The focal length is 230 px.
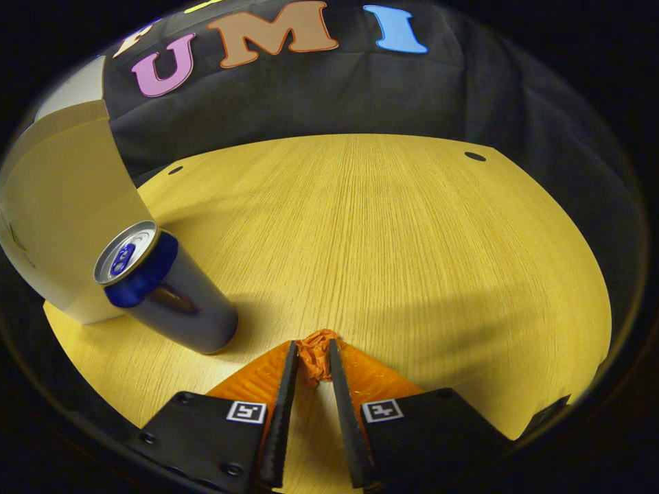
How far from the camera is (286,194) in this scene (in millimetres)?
335

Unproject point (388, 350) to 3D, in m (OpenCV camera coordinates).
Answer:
(0.046, 0.085, 0.147)

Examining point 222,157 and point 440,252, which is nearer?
point 440,252

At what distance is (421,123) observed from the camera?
58.6cm

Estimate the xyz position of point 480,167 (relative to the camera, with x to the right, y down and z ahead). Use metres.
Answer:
(0.338, -0.211, 0.390)

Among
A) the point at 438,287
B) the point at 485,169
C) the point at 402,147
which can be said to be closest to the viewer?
the point at 438,287

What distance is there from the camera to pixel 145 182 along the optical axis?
609mm

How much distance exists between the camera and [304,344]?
0.144m

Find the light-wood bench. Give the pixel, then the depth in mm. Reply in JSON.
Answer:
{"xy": [398, 247], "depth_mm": 227}

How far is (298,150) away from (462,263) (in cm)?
46.5

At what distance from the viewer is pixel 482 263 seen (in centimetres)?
20.0

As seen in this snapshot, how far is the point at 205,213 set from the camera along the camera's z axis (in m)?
0.326

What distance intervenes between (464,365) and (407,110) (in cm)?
74.9

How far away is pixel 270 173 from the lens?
409mm

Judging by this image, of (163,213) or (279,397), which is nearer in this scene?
(279,397)

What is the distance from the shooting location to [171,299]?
3.98 inches

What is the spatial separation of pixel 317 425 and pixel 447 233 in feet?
0.817

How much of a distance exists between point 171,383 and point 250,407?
0.456ft
